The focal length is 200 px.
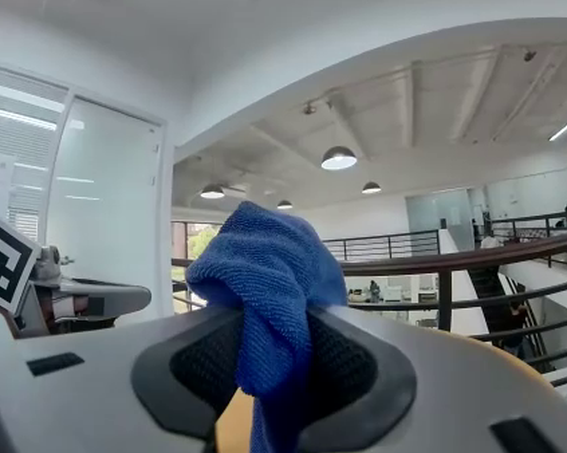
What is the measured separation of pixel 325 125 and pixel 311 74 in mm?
3360

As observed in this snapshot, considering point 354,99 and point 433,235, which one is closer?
point 354,99

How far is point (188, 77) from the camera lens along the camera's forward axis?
1.921 metres

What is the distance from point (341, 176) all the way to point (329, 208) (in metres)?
1.212

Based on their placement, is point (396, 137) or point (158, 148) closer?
point (158, 148)

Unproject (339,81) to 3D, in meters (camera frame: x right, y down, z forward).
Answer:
(0.389, -0.967, 1.129)

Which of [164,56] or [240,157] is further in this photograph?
[240,157]

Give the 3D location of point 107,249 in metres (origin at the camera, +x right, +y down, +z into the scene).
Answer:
(-1.432, 0.232, 1.349)

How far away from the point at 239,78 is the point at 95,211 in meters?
1.667

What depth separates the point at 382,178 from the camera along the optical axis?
19.564 ft

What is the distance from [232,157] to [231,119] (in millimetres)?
3884

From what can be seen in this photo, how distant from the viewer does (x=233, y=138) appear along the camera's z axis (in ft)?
14.032

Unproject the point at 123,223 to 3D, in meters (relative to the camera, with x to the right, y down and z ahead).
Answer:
(-1.366, 0.004, 1.467)

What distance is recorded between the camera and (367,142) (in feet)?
16.756

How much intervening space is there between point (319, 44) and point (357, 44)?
0.940 feet

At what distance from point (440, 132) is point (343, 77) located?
17.197 feet

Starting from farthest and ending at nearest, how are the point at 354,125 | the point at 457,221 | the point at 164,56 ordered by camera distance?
1. the point at 457,221
2. the point at 354,125
3. the point at 164,56

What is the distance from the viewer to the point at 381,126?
4.350m

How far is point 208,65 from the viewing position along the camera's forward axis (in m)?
1.796

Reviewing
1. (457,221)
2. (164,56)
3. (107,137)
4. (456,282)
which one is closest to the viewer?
(107,137)

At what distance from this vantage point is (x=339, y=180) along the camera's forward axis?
661.7cm

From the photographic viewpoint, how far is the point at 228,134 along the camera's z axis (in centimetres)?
174.6

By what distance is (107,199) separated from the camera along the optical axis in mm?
1358
